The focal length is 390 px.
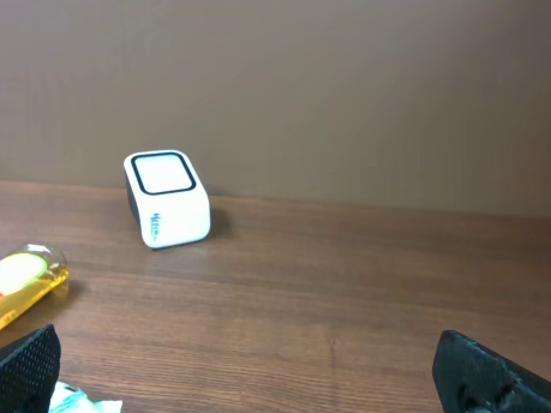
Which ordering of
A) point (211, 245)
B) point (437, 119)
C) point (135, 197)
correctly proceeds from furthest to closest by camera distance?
point (437, 119) > point (211, 245) > point (135, 197)

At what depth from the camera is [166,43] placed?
1.743 ft

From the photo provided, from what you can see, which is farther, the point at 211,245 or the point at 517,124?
the point at 517,124

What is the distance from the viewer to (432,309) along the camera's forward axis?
415 mm

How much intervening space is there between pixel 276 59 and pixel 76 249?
36.4cm

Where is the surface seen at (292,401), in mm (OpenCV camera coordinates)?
(12, 149, 299)

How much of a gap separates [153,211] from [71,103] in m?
0.259

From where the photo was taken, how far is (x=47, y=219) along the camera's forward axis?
1.682ft

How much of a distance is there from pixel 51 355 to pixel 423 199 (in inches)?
24.32

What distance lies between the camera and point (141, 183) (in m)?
0.470

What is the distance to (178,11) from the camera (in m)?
0.514

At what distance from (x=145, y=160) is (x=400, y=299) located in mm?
353

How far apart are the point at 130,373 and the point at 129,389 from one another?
0.051 feet

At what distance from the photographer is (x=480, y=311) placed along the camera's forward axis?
0.418 meters

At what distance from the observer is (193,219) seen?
47.8 centimetres

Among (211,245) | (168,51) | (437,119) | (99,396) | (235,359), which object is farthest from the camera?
(437,119)

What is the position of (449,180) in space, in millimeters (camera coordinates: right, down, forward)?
(266, -40, 619)

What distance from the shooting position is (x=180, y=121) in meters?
0.580

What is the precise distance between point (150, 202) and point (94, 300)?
12.9 centimetres

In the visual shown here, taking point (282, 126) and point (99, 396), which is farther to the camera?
point (282, 126)

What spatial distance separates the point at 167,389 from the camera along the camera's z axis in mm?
295

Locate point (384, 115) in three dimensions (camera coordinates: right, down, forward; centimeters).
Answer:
(15.6, -13.1, 57.5)

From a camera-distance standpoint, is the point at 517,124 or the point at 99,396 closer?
the point at 99,396
